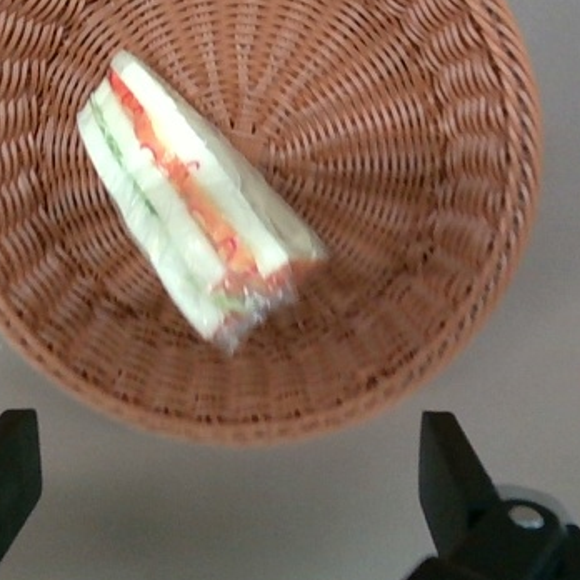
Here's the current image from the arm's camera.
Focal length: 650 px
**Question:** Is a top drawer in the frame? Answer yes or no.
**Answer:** No.

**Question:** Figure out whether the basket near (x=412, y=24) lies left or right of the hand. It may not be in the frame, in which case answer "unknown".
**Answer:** right

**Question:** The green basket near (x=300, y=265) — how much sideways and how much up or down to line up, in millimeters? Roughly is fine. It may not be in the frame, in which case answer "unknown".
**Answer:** unknown

